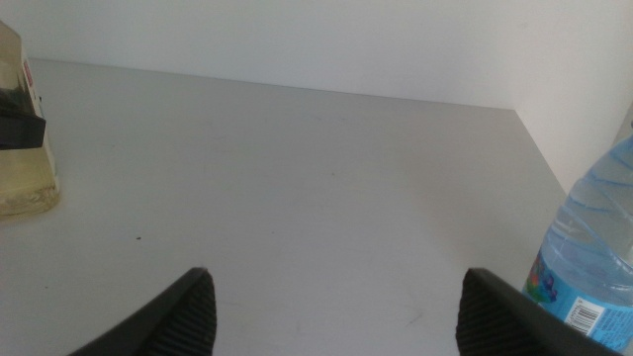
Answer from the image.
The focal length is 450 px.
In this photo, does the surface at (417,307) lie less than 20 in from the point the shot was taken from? yes
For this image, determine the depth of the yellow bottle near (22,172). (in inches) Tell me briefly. The camera is separated from the yellow bottle near (22,172) by 13.8 in.
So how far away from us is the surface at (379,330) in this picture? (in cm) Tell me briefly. Relative to the camera, the surface at (379,330) sits at a depth of 29.3 cm.
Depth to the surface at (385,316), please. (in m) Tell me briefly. Looking through the camera, the surface at (385,316) is about 0.303 m away.
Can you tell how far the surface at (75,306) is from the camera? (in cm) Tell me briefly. The surface at (75,306) sits 29.0 cm from the camera.
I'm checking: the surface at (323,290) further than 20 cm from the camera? yes
